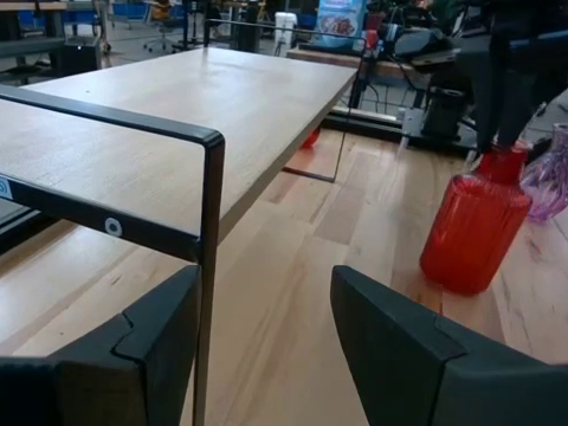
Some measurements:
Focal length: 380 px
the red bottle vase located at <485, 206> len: 12 cm
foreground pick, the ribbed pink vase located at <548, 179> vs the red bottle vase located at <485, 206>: The red bottle vase
